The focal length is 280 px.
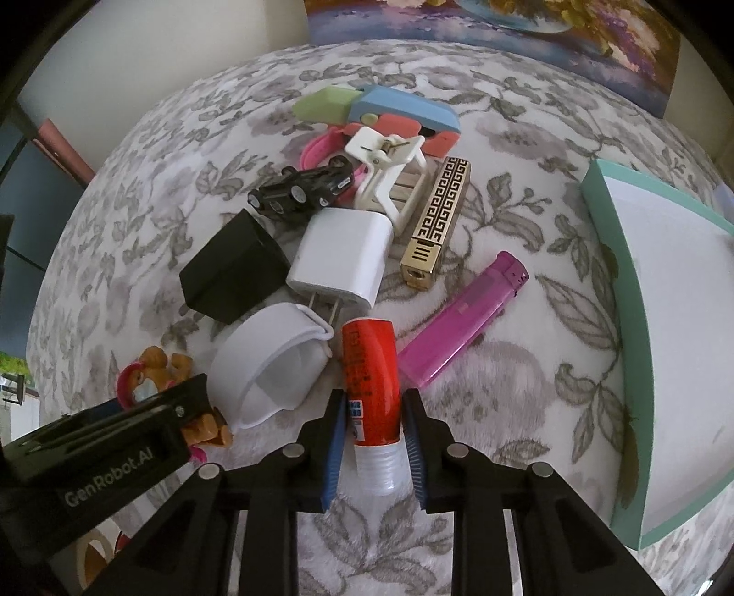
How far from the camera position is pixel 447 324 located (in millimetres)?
123

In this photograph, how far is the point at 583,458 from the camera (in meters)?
0.101

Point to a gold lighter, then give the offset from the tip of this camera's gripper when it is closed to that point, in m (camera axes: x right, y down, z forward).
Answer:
(437,220), offset (0.031, -0.086, -0.002)

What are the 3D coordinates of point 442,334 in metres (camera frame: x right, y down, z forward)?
(0.031, 0.005, 0.122)

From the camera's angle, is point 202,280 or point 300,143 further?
point 300,143

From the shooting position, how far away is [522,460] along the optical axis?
0.108 metres

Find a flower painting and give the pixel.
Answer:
(504, 27)

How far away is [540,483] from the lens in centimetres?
5.7

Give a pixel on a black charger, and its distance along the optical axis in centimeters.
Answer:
(234, 271), 11.8 centimeters

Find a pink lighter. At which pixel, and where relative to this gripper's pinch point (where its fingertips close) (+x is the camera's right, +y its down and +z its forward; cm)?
[464, 316], offset (4.1, -4.0, -0.6)

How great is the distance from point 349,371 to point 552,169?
0.638 ft

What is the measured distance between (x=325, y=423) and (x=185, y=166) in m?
0.295

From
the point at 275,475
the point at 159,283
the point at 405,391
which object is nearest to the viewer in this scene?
the point at 275,475

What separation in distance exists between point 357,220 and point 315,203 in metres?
0.021

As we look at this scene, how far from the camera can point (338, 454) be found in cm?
8.6

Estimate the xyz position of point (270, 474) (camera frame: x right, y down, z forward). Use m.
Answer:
(-0.027, 0.041, 0.065)

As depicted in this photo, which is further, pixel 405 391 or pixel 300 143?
pixel 300 143

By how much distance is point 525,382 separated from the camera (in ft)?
0.389

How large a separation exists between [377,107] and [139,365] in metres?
0.198

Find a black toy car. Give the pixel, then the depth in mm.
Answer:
(302, 188), 117 mm

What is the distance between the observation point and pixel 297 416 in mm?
130

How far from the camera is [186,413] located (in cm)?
9.9

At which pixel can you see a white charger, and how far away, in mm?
(344, 256), 122 mm
